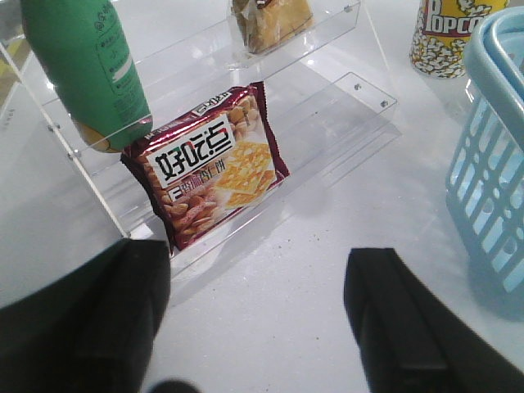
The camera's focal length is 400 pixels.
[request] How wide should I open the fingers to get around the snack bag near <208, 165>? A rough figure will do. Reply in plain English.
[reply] Maybe 13 centimetres.
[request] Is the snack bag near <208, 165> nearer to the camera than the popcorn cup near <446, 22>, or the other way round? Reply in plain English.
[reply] The nearer one is the snack bag.
